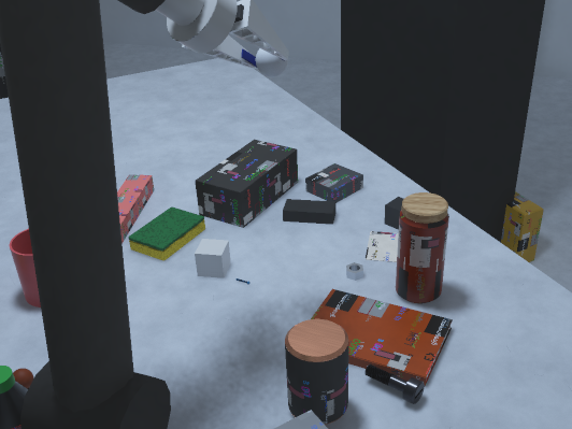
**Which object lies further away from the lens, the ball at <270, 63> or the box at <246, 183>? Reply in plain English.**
I think the box.

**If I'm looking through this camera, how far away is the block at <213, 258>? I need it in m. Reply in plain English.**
About 1.095 metres.

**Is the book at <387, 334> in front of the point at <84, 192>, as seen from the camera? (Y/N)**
N.

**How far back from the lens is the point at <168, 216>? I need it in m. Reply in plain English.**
About 1.228 metres from the camera.

